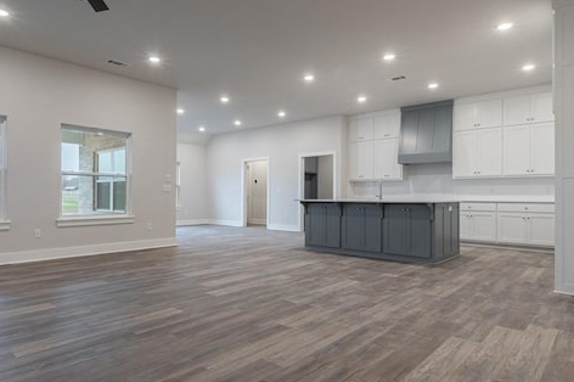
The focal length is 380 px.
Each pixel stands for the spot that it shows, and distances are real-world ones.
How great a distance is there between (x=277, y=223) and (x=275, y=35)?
6.50 meters

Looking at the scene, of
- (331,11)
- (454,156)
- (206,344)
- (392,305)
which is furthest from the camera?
(454,156)

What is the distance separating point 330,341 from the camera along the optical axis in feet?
8.53

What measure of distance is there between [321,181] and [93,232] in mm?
7031

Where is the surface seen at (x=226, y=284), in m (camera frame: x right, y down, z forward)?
(-0.68, 1.03, 4.11)

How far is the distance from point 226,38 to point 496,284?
14.4 feet

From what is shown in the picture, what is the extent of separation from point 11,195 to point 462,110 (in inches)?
325

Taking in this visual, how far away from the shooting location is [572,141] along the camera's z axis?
154 inches

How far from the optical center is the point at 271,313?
314 centimetres

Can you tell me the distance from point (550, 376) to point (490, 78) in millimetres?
5850

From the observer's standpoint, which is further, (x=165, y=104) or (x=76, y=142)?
(x=165, y=104)

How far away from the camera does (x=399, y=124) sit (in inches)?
352

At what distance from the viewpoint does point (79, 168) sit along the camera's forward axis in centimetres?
595

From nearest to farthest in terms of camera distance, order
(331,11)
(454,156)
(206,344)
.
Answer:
(206,344)
(331,11)
(454,156)

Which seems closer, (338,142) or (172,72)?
(172,72)

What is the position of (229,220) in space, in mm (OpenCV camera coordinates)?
(-1847, 943, 11735)

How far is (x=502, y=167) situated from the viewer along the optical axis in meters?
7.66

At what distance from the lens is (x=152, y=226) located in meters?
6.75

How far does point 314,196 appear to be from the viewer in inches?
439

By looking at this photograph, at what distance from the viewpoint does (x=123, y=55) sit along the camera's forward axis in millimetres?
5357

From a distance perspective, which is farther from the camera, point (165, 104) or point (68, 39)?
point (165, 104)

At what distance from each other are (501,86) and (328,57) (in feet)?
12.3

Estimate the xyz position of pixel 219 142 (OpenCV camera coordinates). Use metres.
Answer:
(-2.21, -1.55, 12.03)
